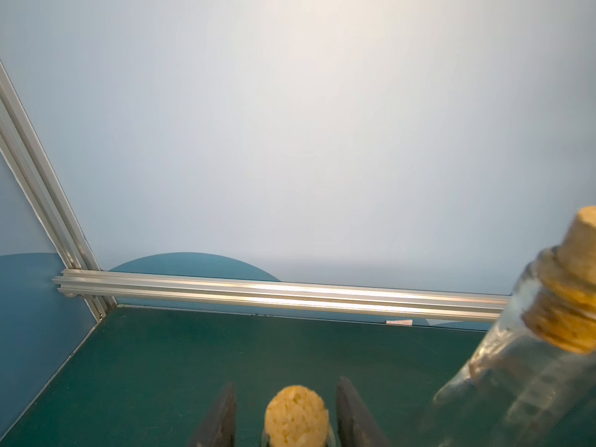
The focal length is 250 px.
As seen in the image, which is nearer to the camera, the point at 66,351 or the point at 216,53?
the point at 216,53

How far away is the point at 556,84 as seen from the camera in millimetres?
305

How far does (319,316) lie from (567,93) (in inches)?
16.84

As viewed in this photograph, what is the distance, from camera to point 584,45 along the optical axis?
29.0 cm

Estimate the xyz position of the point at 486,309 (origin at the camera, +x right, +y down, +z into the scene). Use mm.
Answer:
(299, 129, 403)

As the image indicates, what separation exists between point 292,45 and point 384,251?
0.30 m

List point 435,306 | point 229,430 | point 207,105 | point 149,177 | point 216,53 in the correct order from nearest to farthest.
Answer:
1. point 229,430
2. point 216,53
3. point 207,105
4. point 149,177
5. point 435,306

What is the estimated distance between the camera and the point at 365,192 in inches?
14.61

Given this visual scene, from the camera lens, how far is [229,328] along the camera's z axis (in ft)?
1.41

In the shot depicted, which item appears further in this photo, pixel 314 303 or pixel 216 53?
pixel 314 303

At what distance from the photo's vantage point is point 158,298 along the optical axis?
405mm

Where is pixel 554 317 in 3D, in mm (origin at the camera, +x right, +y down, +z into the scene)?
(75, 26, 75)

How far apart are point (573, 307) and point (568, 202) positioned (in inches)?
16.43

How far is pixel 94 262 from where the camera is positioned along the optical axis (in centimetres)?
44.3

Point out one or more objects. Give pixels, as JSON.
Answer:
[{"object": "cork", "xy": [297, 418]}]

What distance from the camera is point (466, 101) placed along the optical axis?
31.5 centimetres

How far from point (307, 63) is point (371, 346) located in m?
0.40

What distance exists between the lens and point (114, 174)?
37.0 centimetres
